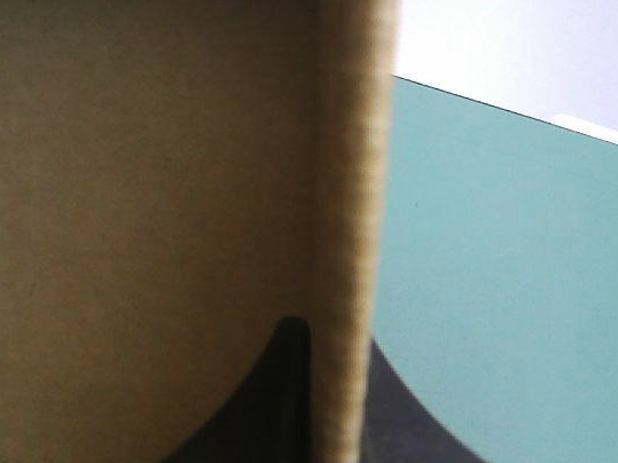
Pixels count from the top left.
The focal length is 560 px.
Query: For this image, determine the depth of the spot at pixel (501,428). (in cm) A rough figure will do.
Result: It's 45 cm away.
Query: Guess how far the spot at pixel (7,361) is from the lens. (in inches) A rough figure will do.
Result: The depth is 8 in.
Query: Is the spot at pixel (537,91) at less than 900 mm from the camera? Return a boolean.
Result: true
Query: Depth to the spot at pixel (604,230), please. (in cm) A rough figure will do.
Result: 55 cm, roughly.
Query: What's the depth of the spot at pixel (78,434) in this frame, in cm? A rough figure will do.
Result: 20 cm, roughly.
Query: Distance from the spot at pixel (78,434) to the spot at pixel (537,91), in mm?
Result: Close to 565 mm.
